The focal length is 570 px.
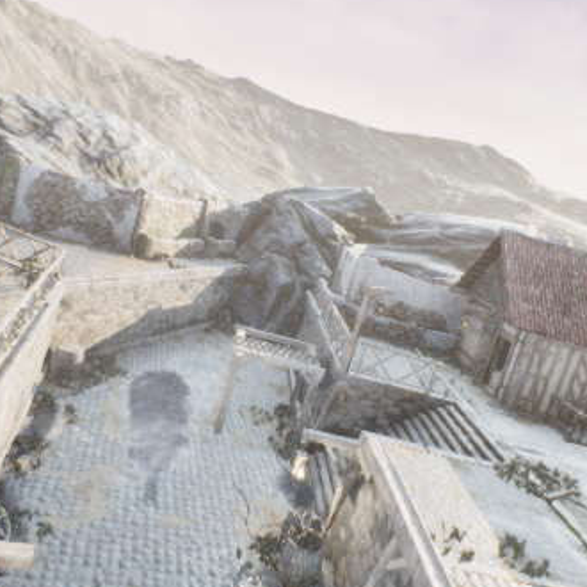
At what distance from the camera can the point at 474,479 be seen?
45.0ft

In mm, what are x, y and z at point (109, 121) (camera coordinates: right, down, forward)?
(-12792, -11893, 39238)

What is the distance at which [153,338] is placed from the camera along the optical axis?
26.4 metres

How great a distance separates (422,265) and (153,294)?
16.8 metres

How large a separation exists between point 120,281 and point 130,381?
4.00 metres

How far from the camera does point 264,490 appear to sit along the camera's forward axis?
1683 centimetres

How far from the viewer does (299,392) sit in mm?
22270

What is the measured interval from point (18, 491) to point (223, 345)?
15.8 m

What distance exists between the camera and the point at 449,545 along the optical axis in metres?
10.5

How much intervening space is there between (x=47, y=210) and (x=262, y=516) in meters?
18.7

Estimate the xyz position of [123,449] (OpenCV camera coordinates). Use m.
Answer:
(-5.02, 4.60, 16.82)

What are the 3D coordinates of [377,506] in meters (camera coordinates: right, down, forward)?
(1.86, 4.70, 12.66)

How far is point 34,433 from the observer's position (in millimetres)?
15898

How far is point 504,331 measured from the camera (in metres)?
21.4

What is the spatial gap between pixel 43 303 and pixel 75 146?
20.5 meters

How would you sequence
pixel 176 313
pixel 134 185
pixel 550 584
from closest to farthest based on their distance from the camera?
pixel 550 584, pixel 176 313, pixel 134 185

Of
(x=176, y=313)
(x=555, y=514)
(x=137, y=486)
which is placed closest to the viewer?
(x=555, y=514)

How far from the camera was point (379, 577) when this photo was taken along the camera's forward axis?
11056 millimetres

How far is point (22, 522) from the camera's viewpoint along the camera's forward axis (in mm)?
12334

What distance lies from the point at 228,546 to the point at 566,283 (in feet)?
49.7

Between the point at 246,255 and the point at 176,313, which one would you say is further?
the point at 246,255

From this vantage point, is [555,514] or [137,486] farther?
[137,486]
